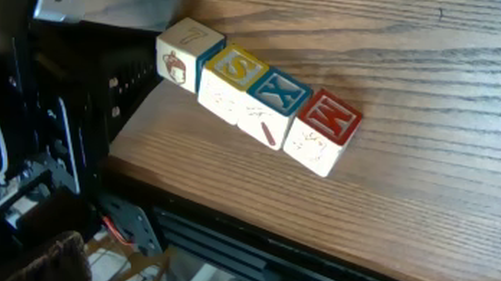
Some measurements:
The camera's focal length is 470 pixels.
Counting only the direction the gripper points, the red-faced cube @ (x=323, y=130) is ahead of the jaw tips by 14.7 cm.
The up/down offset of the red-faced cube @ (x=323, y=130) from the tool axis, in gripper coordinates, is 5.4 cm down.
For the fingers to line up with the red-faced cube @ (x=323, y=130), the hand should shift 0.6 cm to the right.
